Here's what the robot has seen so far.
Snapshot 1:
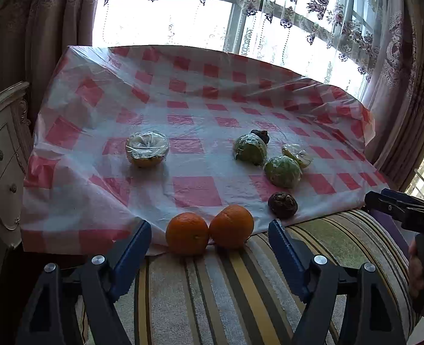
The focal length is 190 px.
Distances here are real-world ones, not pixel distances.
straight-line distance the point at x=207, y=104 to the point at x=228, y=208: 0.429 m.
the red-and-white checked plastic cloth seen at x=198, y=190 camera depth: 0.240 m.
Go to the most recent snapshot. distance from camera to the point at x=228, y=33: 0.689 m.
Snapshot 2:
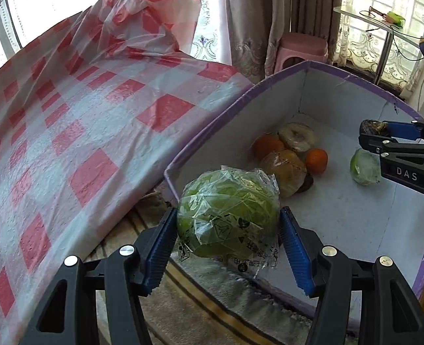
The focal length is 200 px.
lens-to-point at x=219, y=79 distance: 0.260 m.
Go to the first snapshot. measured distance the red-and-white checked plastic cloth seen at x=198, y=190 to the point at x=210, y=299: 0.143 m.
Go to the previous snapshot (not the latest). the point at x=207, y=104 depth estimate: 0.529 m.
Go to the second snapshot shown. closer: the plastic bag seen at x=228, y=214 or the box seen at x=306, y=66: The plastic bag.
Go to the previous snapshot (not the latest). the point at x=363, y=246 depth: 0.159 m.
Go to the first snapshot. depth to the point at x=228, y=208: 0.173 m.
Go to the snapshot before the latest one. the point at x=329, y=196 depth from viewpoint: 0.277 m.
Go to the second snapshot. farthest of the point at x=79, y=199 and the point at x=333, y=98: The point at x=333, y=98.
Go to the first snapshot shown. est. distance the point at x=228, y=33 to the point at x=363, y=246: 0.919 m.
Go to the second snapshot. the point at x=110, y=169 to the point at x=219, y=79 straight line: 0.185 m.
